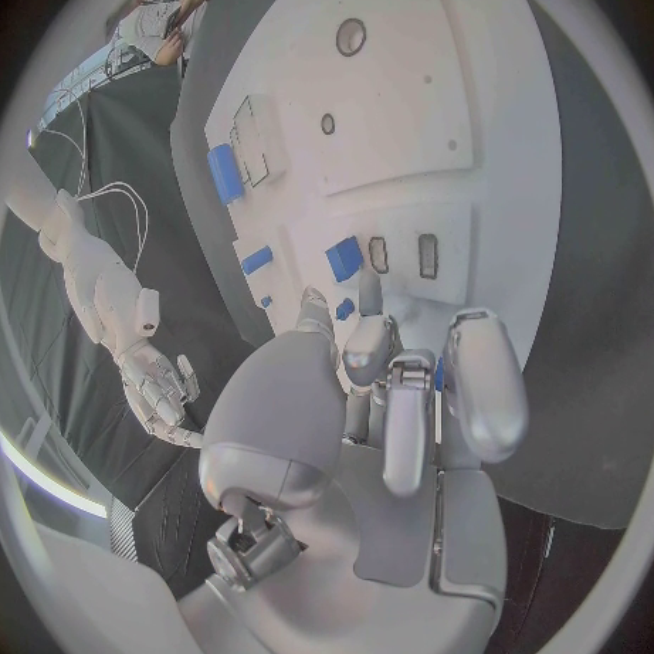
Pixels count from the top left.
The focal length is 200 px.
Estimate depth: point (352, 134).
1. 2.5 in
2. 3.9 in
2.
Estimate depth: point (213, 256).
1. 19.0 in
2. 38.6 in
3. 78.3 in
1.
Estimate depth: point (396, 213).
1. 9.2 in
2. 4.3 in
2.
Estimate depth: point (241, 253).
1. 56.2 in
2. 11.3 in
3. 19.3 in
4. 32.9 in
2.
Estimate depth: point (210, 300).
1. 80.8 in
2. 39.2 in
2.
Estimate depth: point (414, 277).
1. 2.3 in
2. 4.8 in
2.
